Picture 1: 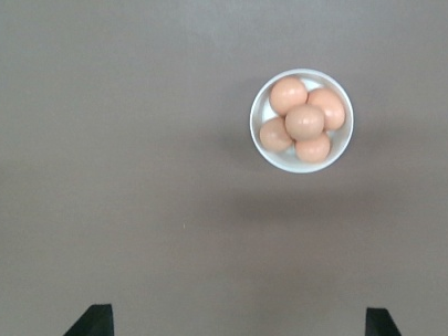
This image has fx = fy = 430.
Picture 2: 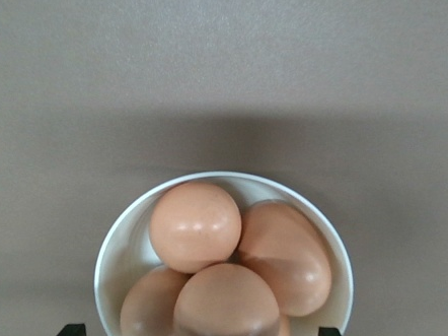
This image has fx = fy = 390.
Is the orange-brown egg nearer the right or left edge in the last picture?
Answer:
left
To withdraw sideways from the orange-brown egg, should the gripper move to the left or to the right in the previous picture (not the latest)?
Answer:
left
